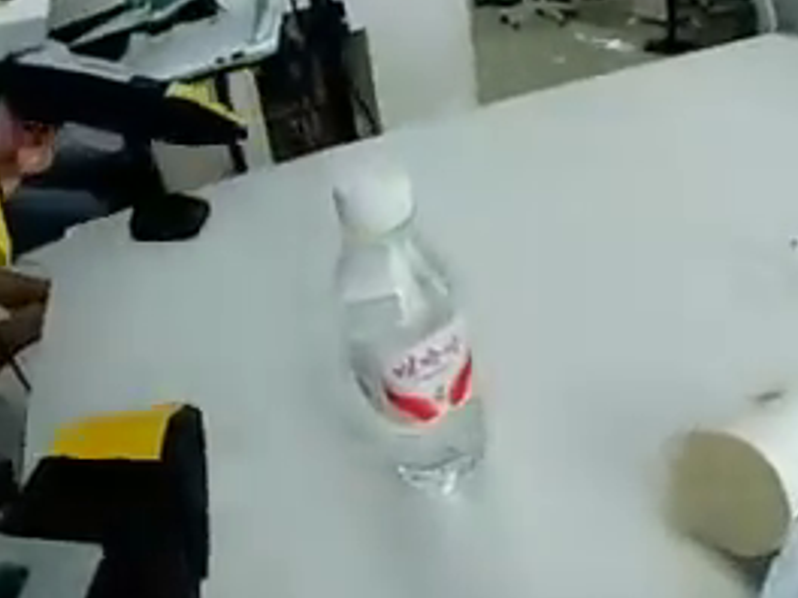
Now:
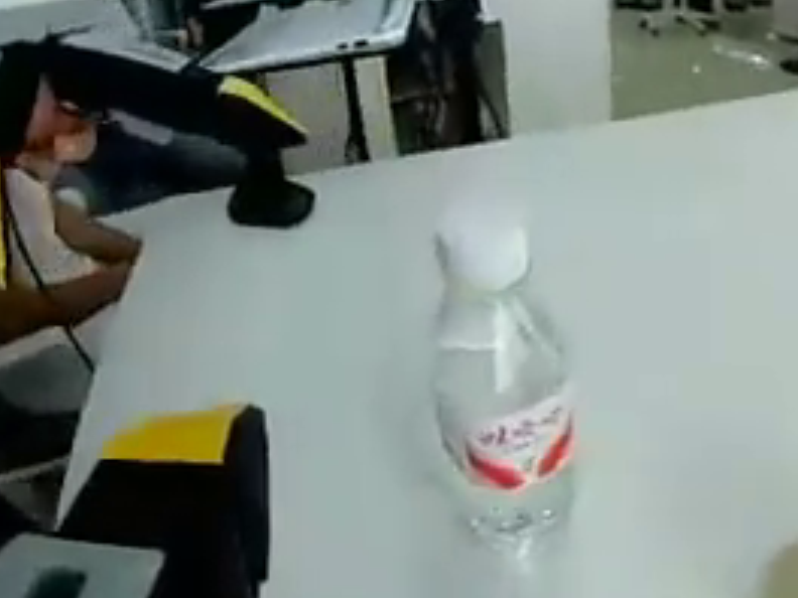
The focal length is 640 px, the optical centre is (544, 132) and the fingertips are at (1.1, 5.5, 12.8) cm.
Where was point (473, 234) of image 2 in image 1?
[365, 181]
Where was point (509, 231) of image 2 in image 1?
[396, 177]
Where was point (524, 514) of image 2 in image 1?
[446, 448]
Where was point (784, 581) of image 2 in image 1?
[694, 479]
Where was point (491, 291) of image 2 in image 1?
[384, 232]
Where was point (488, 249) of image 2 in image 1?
[378, 192]
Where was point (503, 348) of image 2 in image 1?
[403, 295]
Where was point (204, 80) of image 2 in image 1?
[151, 87]
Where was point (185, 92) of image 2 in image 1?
[135, 99]
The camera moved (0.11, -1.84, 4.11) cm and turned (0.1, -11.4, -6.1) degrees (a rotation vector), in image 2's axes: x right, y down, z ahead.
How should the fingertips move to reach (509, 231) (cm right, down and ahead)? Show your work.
Same point in image 1: (396, 177)
Lens distortion: small
With the camera's turn undone = (396, 177) rotated by (-0.1, 11.4, 6.1) degrees = (522, 168)
Parallax in y = 168 - 231 = -63 px
Pixels from centre = 168 - 132 = 36 px
Depth = (focal length * move down - pixels from centre * move ahead) / parallax = (640 * (-1.84) - 36 * 4.11) / (-63) = (-1177.6 - 147.96) / (-63) = -1325.56 / (-63) = 21.0 cm
Right of the camera = (x - centre x) * depth / focal length = (509 - 544) * 21.0 / 640 = -1.1 cm
Down from the camera = (y - centre y) * depth / focal length = (231 - 132) * 21.0 / 640 = 3.2 cm
Offset = (right, down, depth) - fingertips = (-1.1, 3.2, 21.0) - (1.1, 5.5, 12.8) = (-2.2, -2.3, 8.2) cm
If I closed now, would that point be between the fingertips? no
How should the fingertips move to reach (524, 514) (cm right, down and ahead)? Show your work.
Same point in image 1: (446, 448)
Lens distortion: too large to triangulate
Depth by eye: about 24.8 cm
Right of the camera: about -0.9 cm
Down from the camera: about 17.1 cm
Offset = (right, down, depth) - fingertips = (-0.9, 17.1, 24.8) - (1.1, 5.5, 12.8) = (-2.0, 11.6, 12.0) cm
If I closed now, would that point be between the fingertips? no
